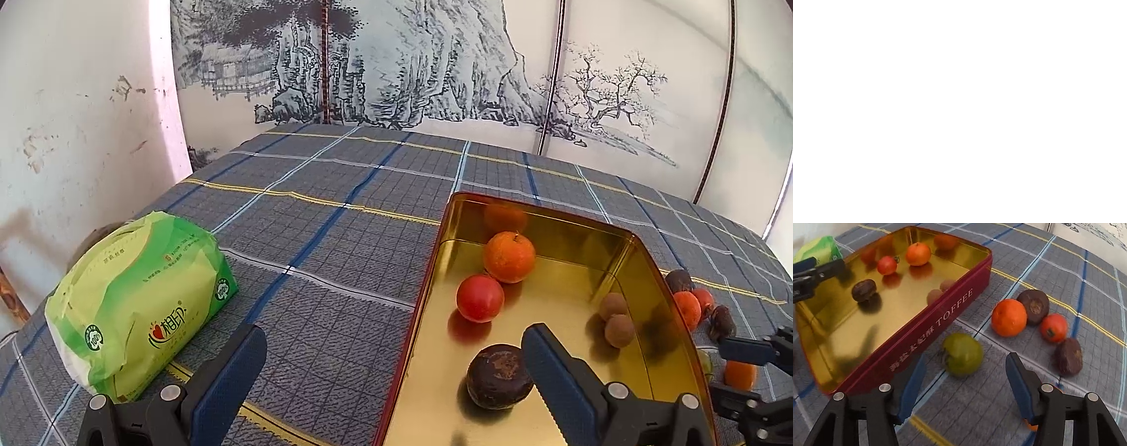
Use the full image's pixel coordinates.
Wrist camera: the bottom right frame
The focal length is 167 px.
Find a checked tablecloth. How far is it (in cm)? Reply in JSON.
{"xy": [1086, 279], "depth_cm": 25.9}
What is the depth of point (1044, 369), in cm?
14.9
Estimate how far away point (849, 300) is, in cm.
20.4
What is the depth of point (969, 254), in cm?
22.9
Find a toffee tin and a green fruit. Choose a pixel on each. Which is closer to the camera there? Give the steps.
Toffee tin: at (937, 317), depth ~ 15.4 cm
Green fruit: at (963, 354), depth ~ 12.9 cm
Compare the depths: 12.9 < 15.4
Closer: green fruit
